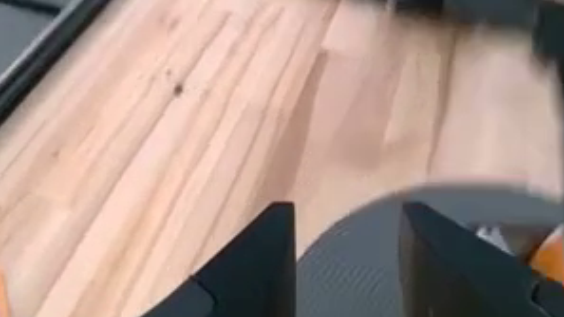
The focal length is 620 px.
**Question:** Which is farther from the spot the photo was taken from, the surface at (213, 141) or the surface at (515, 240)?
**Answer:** Of the surface at (213, 141) and the surface at (515, 240), the one sitting further away is the surface at (213, 141).

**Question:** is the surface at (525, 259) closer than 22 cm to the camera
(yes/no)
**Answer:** no

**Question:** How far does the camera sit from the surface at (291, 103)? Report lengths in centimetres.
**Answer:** The depth of the surface at (291, 103) is 61.5 cm.

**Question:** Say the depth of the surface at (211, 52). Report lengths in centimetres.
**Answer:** Along the camera's viewing axis, the surface at (211, 52) is 65.8 cm out.

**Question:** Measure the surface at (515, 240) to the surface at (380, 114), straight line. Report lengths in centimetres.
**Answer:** Measured in 3D, the distance from the surface at (515, 240) to the surface at (380, 114) is 20.6 cm.

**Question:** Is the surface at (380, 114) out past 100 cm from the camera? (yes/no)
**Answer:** no

